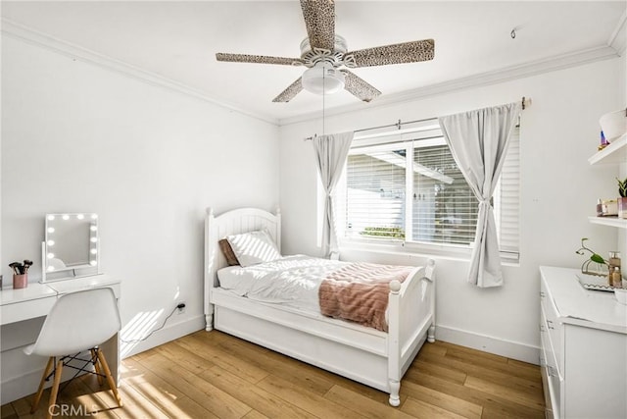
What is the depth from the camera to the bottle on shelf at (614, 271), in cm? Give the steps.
Edge pixels: (614, 251), (615, 288)
Real size across the view ~ 22.0 cm
Apparent size = sqrt((615 - 614)**2 + (288 - 251)**2) = 37 px
Focal length ~ 290 px
Distance = focal length * real size / apparent size = 290 * 22.0 / 37 = 172.4 cm
